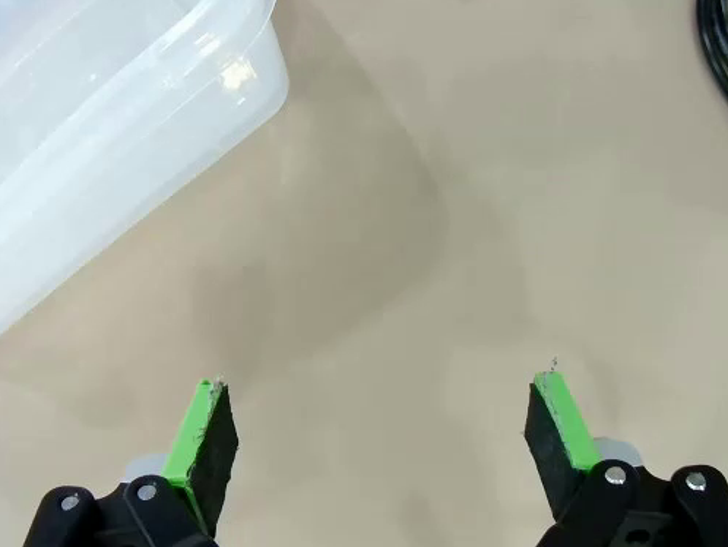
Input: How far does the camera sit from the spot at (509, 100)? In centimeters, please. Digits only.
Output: 24.3
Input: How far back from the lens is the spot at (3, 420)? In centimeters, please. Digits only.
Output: 27.6
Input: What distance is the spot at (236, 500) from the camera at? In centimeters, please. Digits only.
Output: 25.0
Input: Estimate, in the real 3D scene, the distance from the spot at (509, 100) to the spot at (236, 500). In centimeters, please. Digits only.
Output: 24.3
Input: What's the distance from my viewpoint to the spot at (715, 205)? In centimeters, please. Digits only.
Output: 22.5
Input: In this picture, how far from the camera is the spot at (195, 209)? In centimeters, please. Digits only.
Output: 26.3
